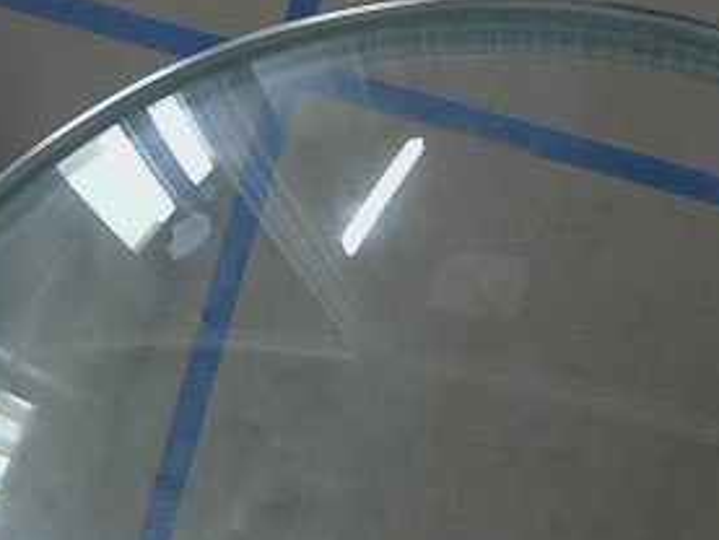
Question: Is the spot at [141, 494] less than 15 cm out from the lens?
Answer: no

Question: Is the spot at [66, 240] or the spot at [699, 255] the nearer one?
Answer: the spot at [66, 240]

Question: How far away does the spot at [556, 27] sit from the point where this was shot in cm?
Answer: approx. 21.5 cm

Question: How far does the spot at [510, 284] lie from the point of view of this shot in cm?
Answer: approx. 36.6 cm

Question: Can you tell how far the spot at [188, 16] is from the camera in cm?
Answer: approx. 40.8 cm

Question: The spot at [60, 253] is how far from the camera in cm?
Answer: approx. 23.1 cm

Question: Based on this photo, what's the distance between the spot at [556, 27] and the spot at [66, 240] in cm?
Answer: approx. 9.9 cm

